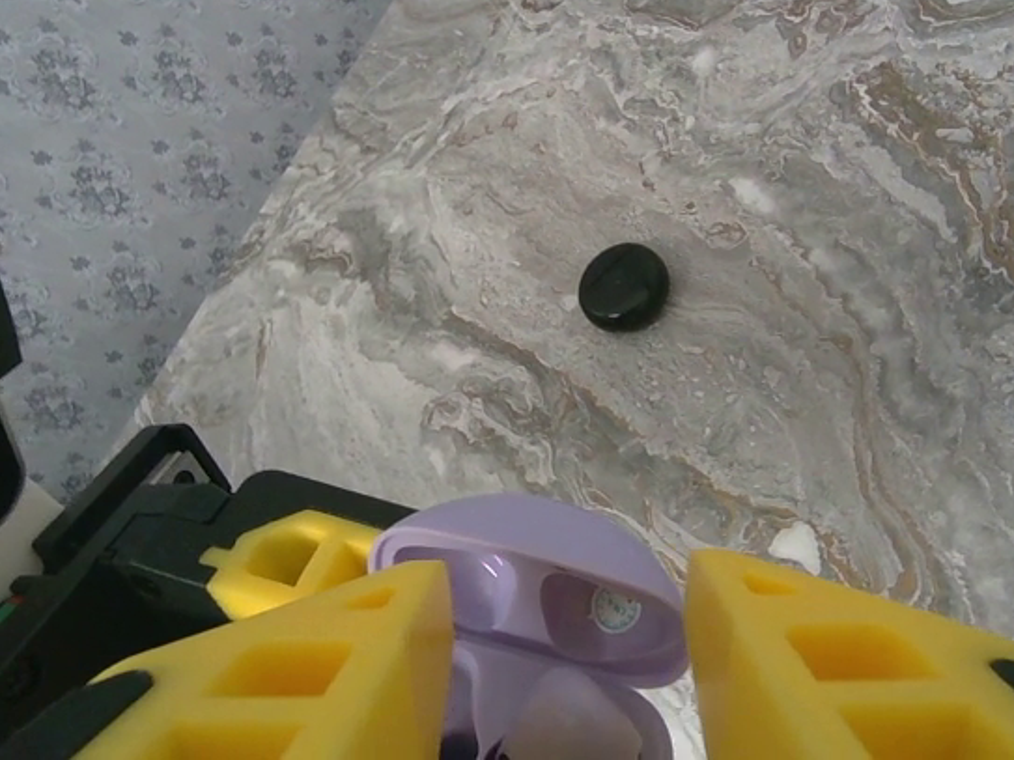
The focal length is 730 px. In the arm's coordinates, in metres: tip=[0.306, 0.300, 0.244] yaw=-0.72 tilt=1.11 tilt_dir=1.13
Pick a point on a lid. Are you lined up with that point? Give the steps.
Lid: at (557, 581)
Where the gripper would land if lowered vertically: (582, 594)
Offset right in the image ≈ -0.005 m
Offset up in the image ≈ 0.002 m
Image right, in the arm's axes = (cos(yaw), sin(yaw)) = (cos(-0.72), sin(-0.72)) = (0.752, -0.659)
Image up, in the arm's axes = (-sin(yaw), cos(yaw)) = (0.659, 0.752)
Move = offset right · image right + offset up · image up = -0.005 · (0.752, -0.659) + 0.002 · (0.659, 0.752) = (-0.002, 0.005) m
Goal = tip + move = (0.306, 0.300) + (-0.002, 0.005) = (0.304, 0.305) m
Length of the move = √((-0.002)² + 0.005²) = 0.005 m
Lined up (within 0.02 m)? 0.005 < 0.02, so yes
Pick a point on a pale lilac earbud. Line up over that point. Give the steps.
Pale lilac earbud: at (574, 729)
Where the gripper would land if lowered vertically: (582, 594)
Offset right in the image ≈ -0.006 m
Offset up in the image ≈ -0.014 m
Image right, in the arm's axes = (cos(yaw), sin(yaw)) = (cos(-0.72), sin(-0.72)) = (0.752, -0.659)
Image up, in the arm's axes = (-sin(yaw), cos(yaw)) = (0.659, 0.752)
Move = offset right · image right + offset up · image up = -0.006 · (0.752, -0.659) + (-0.014) · (0.659, 0.752) = (-0.014, -0.007) m
Goal = tip + move = (0.306, 0.300) + (-0.014, -0.007) = (0.292, 0.293) m
Length of the move = √((-0.014)² + (-0.007)²) = 0.016 m
Lined up to begin with (within 0.02 m)? 0.016 < 0.02, so yes
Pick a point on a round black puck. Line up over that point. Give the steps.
Round black puck: at (622, 284)
Where the gripper would land if lowered vertically: (582, 594)
Offset right in the image ≈ -0.074 m (as if seen from straight overhead; perspective puts the point's pixel right of the landing spot)
Offset up in the image ≈ 0.197 m
Image right, in the arm's axes = (cos(yaw), sin(yaw)) = (cos(-0.72), sin(-0.72)) = (0.752, -0.659)
Image up, in the arm's axes = (-sin(yaw), cos(yaw)) = (0.659, 0.752)
Move = offset right · image right + offset up · image up = -0.074 · (0.752, -0.659) + 0.197 · (0.659, 0.752) = (0.074, 0.197) m
Goal = tip + move = (0.306, 0.300) + (0.074, 0.197) = (0.380, 0.497) m
Length of the move = √(0.074² + 0.197²) = 0.210 m
Lined up to begin with (within 0.02 m)? 0.210 ≥ 0.02, so no
